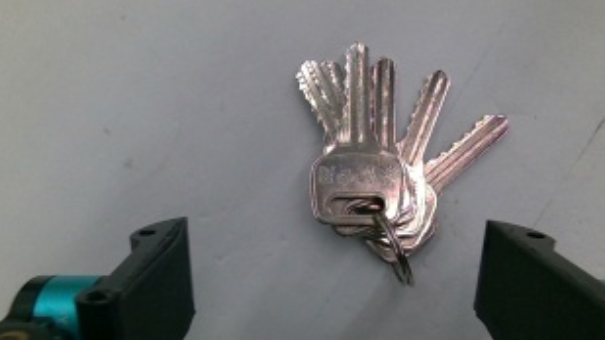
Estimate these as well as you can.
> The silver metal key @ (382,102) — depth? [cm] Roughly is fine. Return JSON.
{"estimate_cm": 12}
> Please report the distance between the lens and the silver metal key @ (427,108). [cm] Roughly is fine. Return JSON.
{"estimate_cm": 12}
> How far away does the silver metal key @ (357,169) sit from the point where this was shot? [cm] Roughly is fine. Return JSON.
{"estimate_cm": 12}
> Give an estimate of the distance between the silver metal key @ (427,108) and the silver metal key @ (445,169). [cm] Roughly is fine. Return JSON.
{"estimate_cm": 2}
